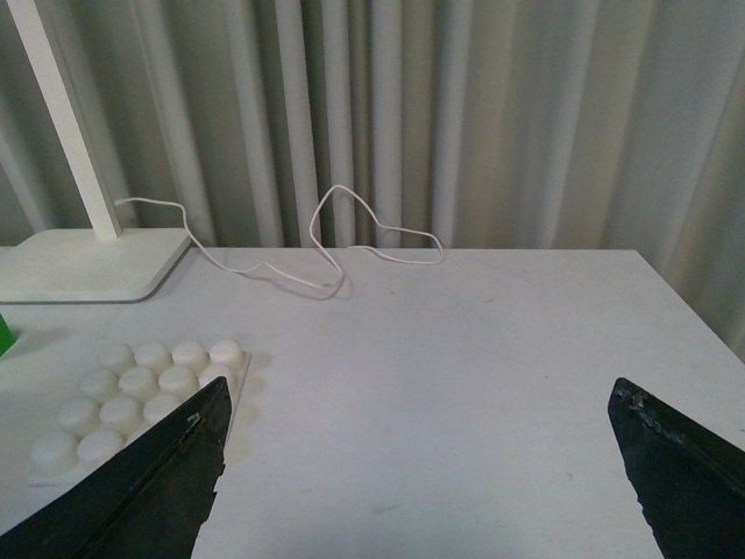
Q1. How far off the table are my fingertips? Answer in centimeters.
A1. 20.5

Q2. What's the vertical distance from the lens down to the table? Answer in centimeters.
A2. 27.6

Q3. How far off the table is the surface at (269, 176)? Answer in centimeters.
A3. 8.8

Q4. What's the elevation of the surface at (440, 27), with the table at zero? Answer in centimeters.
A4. 25.3

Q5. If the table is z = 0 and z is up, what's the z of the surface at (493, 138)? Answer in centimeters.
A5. 12.9

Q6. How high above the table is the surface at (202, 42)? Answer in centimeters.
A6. 24.1

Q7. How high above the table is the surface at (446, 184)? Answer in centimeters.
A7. 7.8

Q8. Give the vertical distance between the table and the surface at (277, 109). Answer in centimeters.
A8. 16.7

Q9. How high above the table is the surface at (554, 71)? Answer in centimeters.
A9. 20.8

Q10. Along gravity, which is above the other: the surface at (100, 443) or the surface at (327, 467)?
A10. surface at (100, 443)

